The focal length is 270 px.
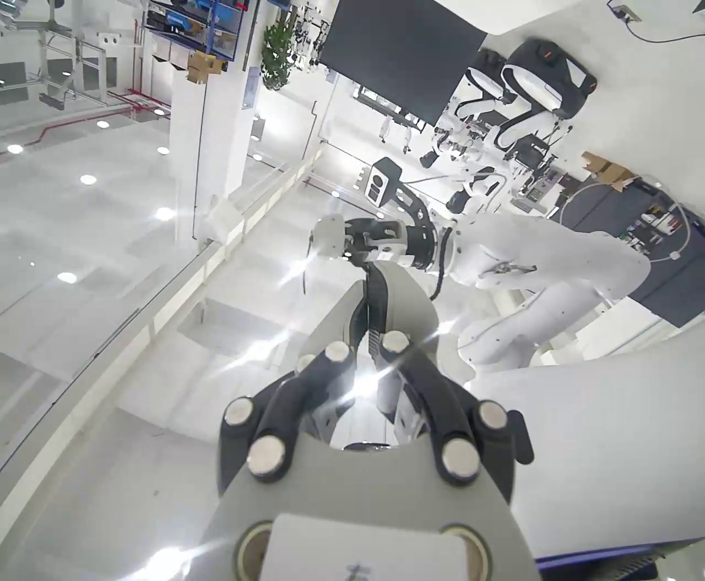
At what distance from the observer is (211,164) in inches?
177.18

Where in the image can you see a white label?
[361,551]

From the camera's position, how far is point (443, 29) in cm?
126.2

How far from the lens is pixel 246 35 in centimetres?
346.5

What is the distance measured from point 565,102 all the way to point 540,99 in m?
0.176

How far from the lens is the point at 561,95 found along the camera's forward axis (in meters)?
1.593

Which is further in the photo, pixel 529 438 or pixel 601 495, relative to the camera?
pixel 529 438

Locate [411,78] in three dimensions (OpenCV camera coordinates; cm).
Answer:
(26.8, -108.1, 137.4)

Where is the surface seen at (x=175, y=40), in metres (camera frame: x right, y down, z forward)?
(-2.373, -3.032, 2.984)

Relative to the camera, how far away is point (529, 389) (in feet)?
1.283

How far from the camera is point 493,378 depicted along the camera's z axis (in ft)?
1.463

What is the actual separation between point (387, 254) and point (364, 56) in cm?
150.6

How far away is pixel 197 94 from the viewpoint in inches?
150.29

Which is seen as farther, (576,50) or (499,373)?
(576,50)

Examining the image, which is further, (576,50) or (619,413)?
(576,50)

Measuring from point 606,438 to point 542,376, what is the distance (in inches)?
4.47

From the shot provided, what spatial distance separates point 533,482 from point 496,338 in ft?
0.886

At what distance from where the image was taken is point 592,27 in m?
1.186
